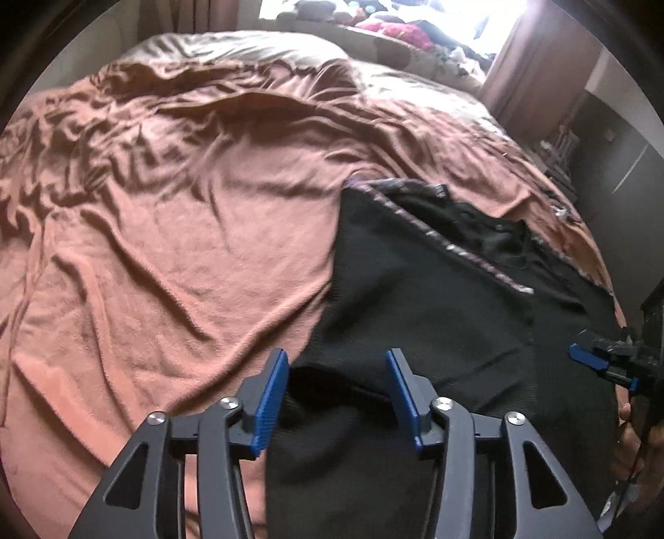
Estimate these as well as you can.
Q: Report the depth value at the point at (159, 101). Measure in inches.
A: 12.0 in
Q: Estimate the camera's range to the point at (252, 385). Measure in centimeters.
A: 8.8 cm
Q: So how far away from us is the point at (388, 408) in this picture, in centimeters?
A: 15.9 cm
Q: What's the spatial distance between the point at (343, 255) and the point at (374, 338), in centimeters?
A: 7.7 cm
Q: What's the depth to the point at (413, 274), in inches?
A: 8.9 in
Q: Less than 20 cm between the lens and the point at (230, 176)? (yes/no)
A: no
